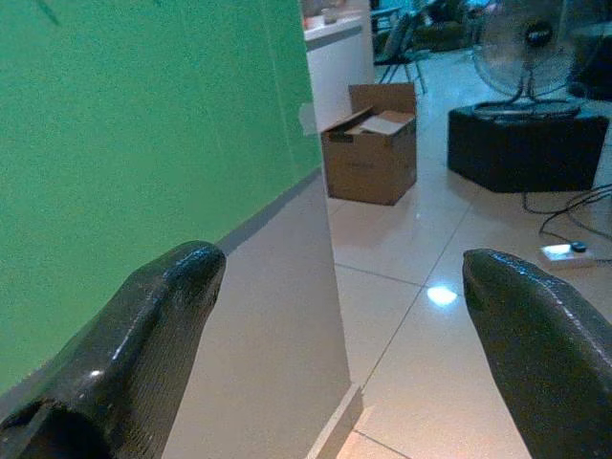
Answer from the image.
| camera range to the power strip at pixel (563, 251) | 115.3cm. |
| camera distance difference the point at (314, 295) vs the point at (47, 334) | 34.4cm. |
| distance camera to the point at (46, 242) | 28.8cm. |
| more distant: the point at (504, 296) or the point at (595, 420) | The point at (504, 296). |
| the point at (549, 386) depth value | 6.8cm. |
